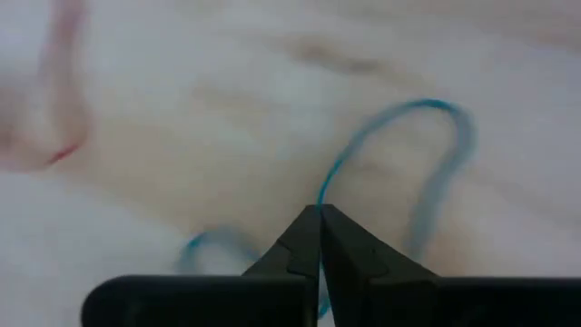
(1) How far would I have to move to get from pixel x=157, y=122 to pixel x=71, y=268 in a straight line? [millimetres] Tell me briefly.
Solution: The direct distance between pixel x=157, y=122 and pixel x=71, y=268 works out to 72 mm.
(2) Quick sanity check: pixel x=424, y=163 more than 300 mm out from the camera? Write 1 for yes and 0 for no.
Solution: 0
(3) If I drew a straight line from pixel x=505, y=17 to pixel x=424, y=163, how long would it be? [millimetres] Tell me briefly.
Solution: Measured point to point, pixel x=505, y=17 and pixel x=424, y=163 are 62 mm apart.
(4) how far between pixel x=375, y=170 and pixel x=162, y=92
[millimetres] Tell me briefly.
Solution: Going straight from pixel x=375, y=170 to pixel x=162, y=92 covers 91 mm.
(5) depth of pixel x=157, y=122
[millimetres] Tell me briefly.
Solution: Pixel x=157, y=122 has a depth from the camera of 120 mm.
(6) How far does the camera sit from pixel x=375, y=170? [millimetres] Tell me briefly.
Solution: Pixel x=375, y=170 has a depth from the camera of 114 mm.
